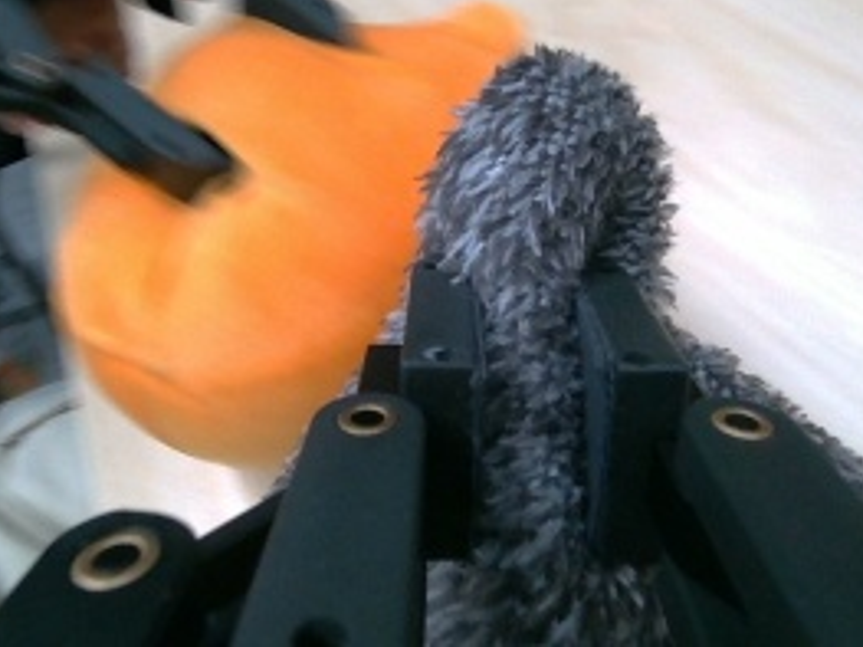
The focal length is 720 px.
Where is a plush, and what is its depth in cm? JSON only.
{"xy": [228, 293], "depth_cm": 14.8}
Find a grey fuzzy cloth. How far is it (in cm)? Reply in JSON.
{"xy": [552, 178], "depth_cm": 9.1}
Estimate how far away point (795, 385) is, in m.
0.184
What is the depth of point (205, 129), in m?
0.160
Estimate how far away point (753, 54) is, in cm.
26.2
